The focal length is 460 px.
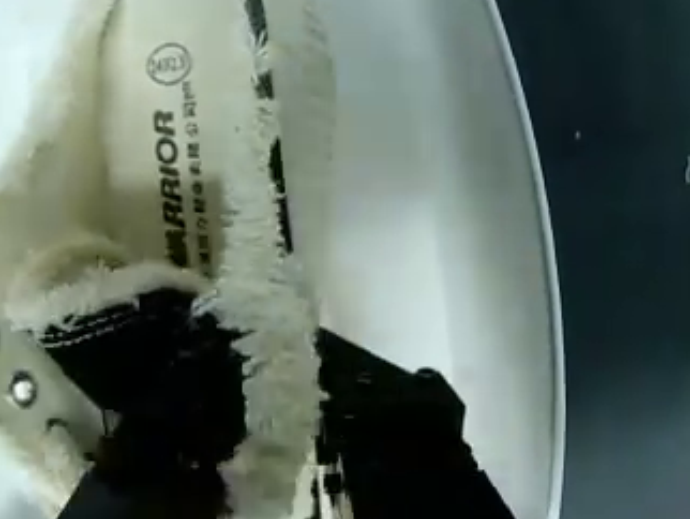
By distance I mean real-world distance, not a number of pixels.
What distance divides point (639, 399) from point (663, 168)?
0.399 feet

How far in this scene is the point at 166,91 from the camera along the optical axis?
9.2 cm

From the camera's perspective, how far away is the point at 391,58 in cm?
19.7

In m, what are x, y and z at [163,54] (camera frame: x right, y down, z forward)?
(-0.041, -0.046, 0.090)

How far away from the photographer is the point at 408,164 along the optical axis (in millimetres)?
198

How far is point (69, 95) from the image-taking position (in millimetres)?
86

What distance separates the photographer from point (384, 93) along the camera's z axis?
0.649 feet

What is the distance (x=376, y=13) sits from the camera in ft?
0.64

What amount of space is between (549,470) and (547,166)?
0.16 metres

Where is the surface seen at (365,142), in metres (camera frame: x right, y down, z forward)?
(0.010, -0.052, 0.199)

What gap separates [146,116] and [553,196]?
0.18 metres

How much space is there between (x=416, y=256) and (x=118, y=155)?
0.447 feet

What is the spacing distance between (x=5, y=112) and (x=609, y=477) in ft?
1.39

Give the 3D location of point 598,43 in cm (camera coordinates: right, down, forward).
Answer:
(13.8, -10.3, 19.1)

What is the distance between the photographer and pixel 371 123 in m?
0.20

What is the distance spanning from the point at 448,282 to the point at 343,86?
0.330 feet

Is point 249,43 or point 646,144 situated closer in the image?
point 249,43

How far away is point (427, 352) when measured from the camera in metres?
0.20

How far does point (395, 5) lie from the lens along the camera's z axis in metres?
0.19

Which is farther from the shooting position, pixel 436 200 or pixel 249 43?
pixel 436 200

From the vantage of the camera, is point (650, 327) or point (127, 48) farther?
point (650, 327)
